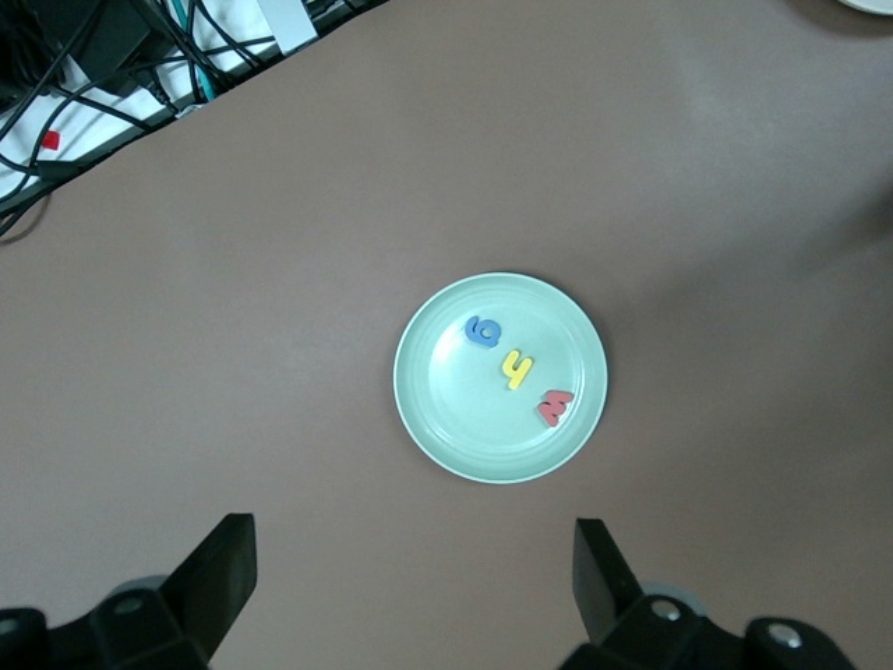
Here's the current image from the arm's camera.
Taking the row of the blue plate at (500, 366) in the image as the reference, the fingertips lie below it.
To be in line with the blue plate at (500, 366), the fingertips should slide 5.7 cm right.
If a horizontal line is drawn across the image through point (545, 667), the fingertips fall above it.
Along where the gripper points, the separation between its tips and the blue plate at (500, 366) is 36.0 cm.
